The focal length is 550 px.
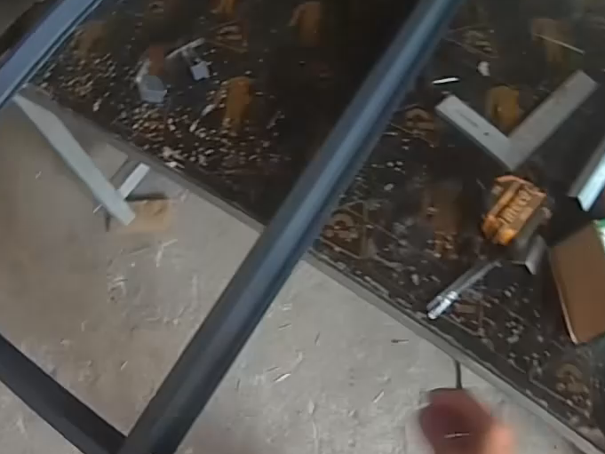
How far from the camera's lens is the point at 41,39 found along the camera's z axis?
860mm

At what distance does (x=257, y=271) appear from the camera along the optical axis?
609 mm

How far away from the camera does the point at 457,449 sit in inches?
16.88

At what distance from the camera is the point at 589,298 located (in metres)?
0.59

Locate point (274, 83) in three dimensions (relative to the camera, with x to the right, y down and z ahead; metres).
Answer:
(-0.037, -0.208, 0.774)

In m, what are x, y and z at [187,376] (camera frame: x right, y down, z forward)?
(-0.124, 0.162, 0.573)

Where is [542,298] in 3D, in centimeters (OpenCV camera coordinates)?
(28.7, 7.5, 60.6)

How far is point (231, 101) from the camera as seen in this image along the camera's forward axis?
76.4 cm

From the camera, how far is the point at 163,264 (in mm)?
1473

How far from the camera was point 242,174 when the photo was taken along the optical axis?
0.71m

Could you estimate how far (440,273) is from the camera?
63.1 centimetres

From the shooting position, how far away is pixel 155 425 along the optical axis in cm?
55.0
